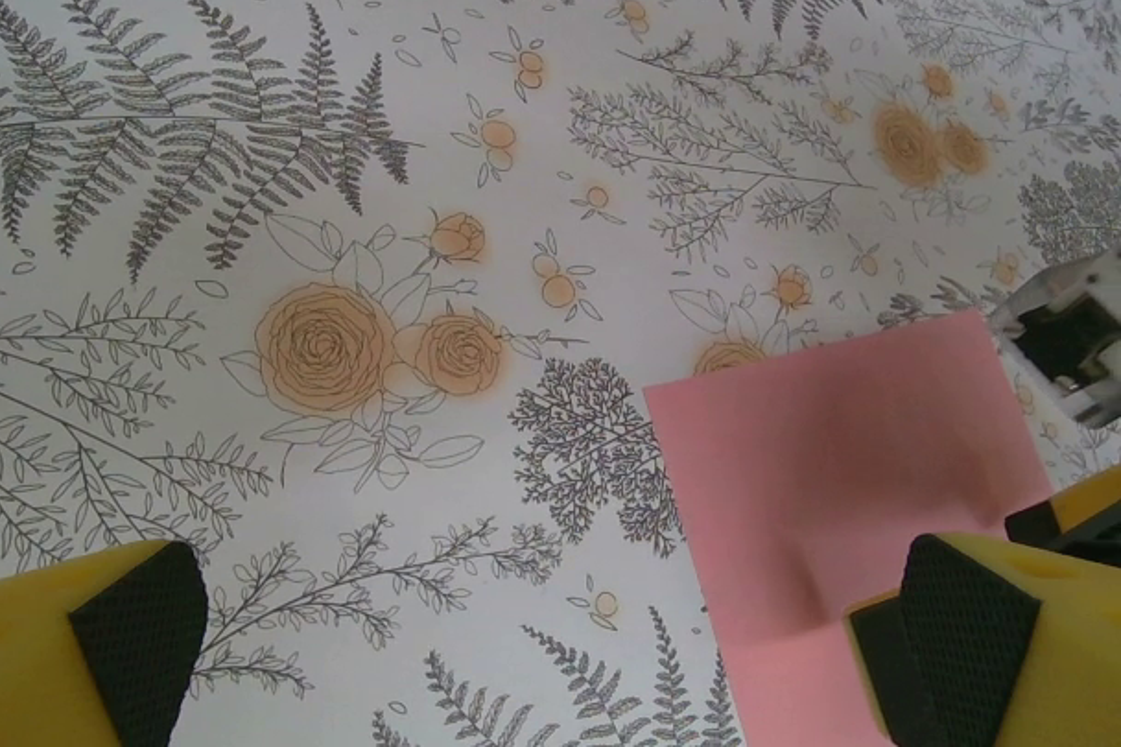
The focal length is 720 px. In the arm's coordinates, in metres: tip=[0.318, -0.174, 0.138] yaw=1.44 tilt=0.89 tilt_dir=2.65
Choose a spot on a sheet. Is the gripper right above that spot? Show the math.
Sheet: pixel (826, 471)
Where the gripper would land: (373, 573)
Offset right in the image ≈ 0.168 m
Offset up in the image ≈ 0.034 m
Image right, in the arm's axes = (cos(yaw), sin(yaw)) = (cos(1.44), sin(1.44)) = (0.130, 0.991)
Image up, in the arm's axes = (-sin(yaw), cos(yaw)) = (-0.991, 0.130)
Move = offset right · image right + offset up · image up = 0.168 · (0.130, 0.991) + 0.034 · (-0.991, 0.130) = (-0.012, 0.171) m
New position = tip + move = (0.318, -0.174) + (-0.012, 0.171) = (0.306, -0.003) m
Length of the move = √((-0.012)² + 0.171²) = 0.171 m
Lined up (within 0.02 m)? 0.171 ≥ 0.02, so no
